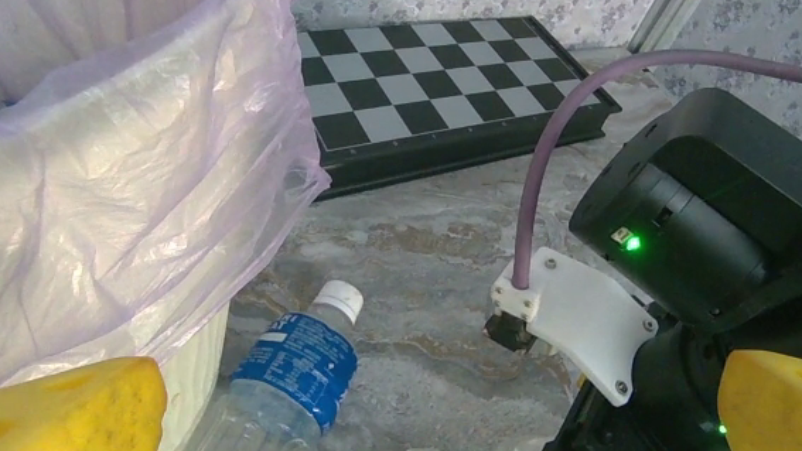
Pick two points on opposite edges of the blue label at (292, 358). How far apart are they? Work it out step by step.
Physical size ≈ 5.8 cm
Edge pixels: (259, 339), (345, 390)
Size in pixels = √((345 - 259)² + (390 - 339)²) = 100 px
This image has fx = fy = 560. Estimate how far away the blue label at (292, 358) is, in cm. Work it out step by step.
Distance = focal length × physical size / size in pixels = 560 × 5.8 / 100 = 32.5 cm
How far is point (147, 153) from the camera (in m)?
0.10
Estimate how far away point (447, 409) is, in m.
0.38
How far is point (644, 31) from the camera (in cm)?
82.5
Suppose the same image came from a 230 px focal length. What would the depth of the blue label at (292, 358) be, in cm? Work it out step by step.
Distance = focal length × physical size / size in pixels = 230 × 5.8 / 100 = 13.3 cm
